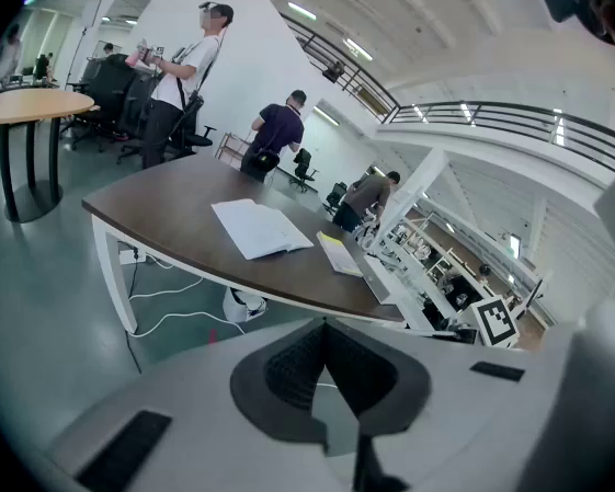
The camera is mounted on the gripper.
The camera sees the point at column 227, row 304 at a depth of 100.9cm.
The depth of the point at column 353, row 103 is 349.0cm.
Measured in 3D, the distance from the point at column 299, row 103 to the point at column 353, row 103 is 339.9cm.
The point at column 299, row 103 sits 140.6cm from the camera.
Along the camera's viewing axis, the point at column 366, row 307 is 64.9cm out.
The point at column 194, row 320 and the point at column 366, row 307 are 100.4cm apart.
